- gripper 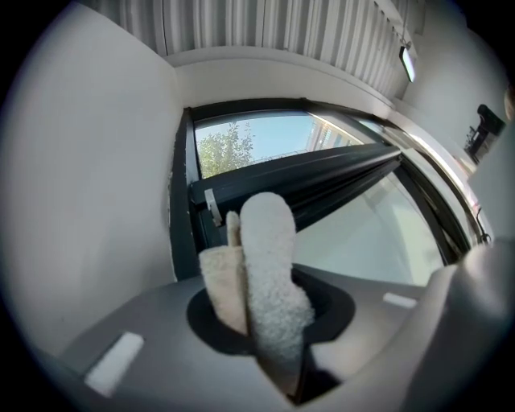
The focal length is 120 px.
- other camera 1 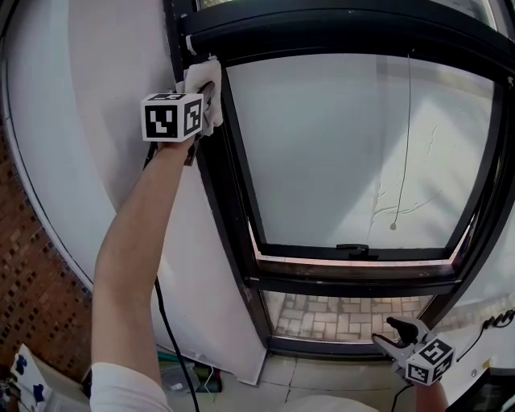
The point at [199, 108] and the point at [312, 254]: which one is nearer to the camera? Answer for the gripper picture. The point at [312, 254]
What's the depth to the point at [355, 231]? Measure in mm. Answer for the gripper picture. About 263 mm
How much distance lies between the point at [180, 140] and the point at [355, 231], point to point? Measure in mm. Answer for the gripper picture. About 537 mm
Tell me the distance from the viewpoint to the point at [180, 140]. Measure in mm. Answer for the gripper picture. About 287 mm
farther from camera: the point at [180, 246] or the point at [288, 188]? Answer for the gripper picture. The point at [288, 188]
